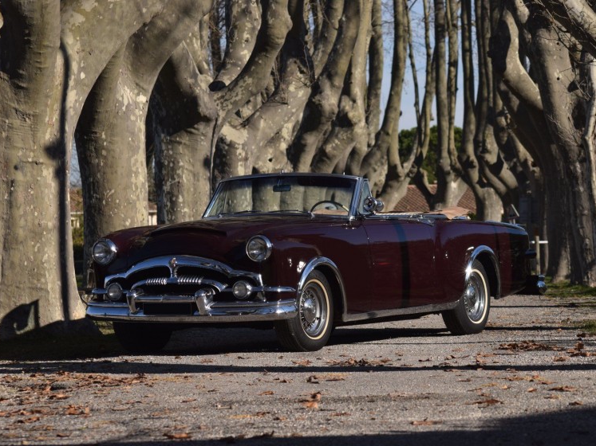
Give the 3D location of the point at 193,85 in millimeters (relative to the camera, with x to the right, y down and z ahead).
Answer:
(-1379, -1816, 33028)

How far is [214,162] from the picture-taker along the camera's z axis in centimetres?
4200

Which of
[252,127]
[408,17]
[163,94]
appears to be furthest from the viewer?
[408,17]

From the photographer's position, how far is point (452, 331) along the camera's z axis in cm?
2422

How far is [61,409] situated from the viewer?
45.7ft

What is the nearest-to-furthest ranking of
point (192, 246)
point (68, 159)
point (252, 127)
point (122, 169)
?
point (192, 246)
point (68, 159)
point (122, 169)
point (252, 127)

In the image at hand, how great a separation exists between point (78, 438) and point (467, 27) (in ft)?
205

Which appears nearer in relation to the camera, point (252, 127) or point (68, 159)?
point (68, 159)

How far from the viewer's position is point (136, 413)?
13397 mm

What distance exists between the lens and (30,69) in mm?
21964

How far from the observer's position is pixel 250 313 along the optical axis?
1931cm

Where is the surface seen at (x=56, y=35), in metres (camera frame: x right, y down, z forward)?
(-2.09, -1.63, 21.65)

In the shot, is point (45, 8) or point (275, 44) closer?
point (45, 8)

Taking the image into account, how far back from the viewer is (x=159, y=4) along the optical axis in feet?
81.1

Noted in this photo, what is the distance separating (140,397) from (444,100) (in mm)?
61166

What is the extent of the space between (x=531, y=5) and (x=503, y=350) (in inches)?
783

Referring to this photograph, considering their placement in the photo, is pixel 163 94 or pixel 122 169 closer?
pixel 122 169

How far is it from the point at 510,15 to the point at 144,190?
757 inches

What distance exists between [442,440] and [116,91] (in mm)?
16538

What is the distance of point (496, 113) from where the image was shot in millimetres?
71387

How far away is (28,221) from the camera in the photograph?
2245 centimetres

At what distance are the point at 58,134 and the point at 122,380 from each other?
21.3 feet

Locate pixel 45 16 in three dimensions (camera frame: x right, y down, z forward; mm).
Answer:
(-2132, -1751, 21167)
